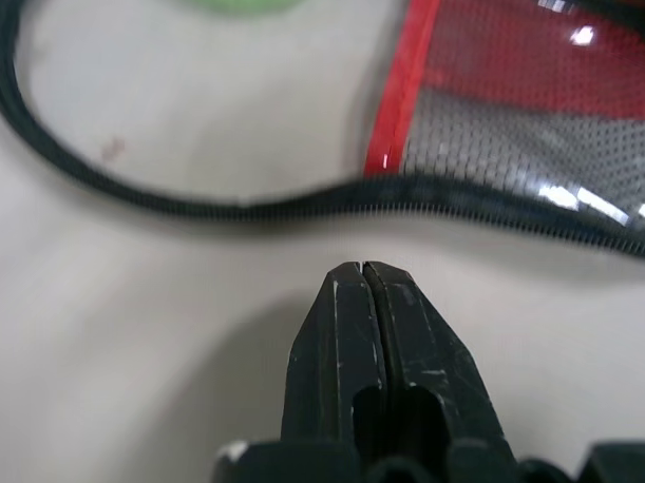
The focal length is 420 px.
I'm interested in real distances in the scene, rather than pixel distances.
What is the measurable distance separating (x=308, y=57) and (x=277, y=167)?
0.053 meters

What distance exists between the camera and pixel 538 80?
5.88 inches

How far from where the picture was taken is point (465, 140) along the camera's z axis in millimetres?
134

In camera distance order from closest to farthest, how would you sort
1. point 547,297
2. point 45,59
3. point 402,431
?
point 402,431 < point 547,297 < point 45,59

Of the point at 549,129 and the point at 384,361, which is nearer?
the point at 384,361

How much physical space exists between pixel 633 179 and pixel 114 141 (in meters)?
0.173

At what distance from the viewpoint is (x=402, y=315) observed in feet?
0.233

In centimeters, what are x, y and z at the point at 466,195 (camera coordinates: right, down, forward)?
(4.3, -1.4, 12.5)

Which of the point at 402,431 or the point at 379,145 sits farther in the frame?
the point at 379,145

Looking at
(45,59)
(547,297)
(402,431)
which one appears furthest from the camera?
(45,59)

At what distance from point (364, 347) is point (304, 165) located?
8.6 centimetres

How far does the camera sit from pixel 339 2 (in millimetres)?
174

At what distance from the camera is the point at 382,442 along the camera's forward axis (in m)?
0.063

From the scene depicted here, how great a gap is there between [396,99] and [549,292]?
0.258ft

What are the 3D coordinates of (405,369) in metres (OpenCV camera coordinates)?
(0.012, 0.019, 0.062)

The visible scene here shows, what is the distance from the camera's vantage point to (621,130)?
0.140 meters

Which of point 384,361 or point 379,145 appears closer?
point 384,361

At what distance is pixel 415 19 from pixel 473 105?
4.5 centimetres

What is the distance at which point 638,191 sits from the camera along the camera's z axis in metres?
0.129

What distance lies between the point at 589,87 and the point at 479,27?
46 millimetres

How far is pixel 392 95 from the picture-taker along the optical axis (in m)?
0.142

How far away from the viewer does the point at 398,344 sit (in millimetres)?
65

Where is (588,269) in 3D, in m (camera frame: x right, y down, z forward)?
(0.080, 0.008, 0.123)
